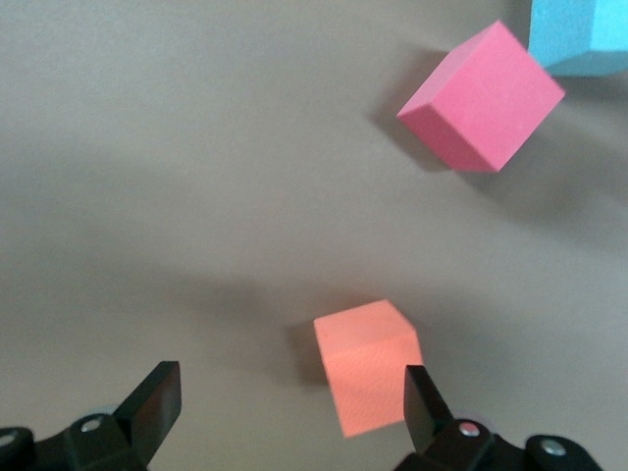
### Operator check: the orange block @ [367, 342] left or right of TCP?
right

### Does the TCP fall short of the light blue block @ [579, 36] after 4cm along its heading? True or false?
True.

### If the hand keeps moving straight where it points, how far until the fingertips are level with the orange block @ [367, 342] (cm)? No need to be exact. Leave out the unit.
6

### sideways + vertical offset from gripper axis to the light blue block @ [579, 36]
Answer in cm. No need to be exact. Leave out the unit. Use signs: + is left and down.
[-17, -18]

